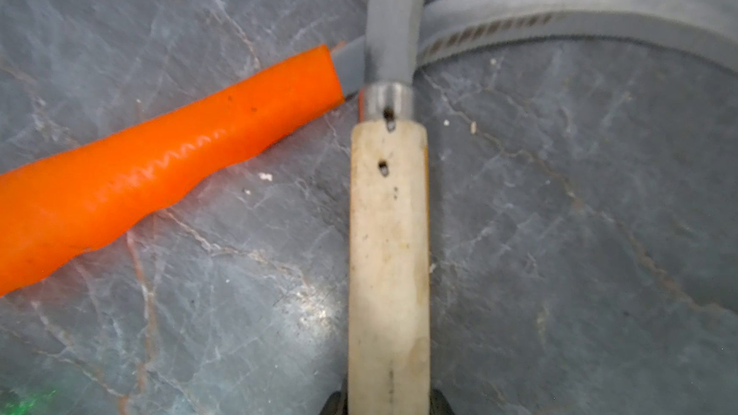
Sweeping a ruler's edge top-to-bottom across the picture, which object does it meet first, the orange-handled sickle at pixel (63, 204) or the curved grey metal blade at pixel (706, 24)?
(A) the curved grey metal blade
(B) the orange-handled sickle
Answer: A
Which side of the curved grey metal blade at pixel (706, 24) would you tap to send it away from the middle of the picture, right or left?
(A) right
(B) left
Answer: B
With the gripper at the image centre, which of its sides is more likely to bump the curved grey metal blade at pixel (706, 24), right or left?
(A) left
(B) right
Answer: B
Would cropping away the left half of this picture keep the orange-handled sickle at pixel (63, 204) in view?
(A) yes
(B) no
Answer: B
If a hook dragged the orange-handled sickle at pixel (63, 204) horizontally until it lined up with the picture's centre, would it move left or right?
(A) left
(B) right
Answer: B
